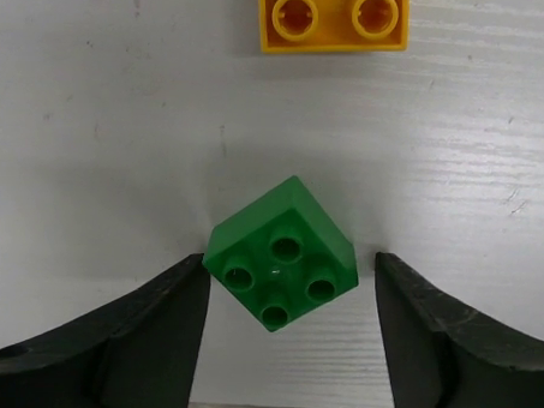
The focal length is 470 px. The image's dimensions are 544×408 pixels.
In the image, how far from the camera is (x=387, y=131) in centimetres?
12.7

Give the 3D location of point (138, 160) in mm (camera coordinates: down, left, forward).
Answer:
(-12, 37, 136)

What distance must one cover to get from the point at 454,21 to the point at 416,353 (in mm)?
79

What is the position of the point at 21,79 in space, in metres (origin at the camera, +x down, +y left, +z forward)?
(-0.032, 0.065, 0.128)

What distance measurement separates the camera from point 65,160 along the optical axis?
137 millimetres

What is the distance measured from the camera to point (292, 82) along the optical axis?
123mm

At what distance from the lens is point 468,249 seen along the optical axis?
0.466 feet

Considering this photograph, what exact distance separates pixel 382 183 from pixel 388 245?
2.2 cm

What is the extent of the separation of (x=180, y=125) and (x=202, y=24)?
1.07 inches

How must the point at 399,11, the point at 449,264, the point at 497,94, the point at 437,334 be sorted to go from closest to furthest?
the point at 437,334 → the point at 399,11 → the point at 497,94 → the point at 449,264

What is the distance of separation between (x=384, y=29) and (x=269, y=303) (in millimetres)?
73

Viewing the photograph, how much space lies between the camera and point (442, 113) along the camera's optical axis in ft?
0.404

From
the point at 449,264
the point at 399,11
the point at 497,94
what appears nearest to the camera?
the point at 399,11

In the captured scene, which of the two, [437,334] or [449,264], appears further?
[449,264]

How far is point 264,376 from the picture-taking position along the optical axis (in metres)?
0.173

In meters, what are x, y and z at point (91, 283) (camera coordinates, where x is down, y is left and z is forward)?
(0.026, 0.059, 0.158)

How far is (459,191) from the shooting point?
13.3 cm

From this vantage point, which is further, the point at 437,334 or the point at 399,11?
the point at 399,11

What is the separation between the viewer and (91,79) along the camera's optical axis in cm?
12.6

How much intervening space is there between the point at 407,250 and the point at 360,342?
41mm

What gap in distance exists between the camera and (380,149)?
0.424 ft

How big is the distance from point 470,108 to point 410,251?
0.047 metres
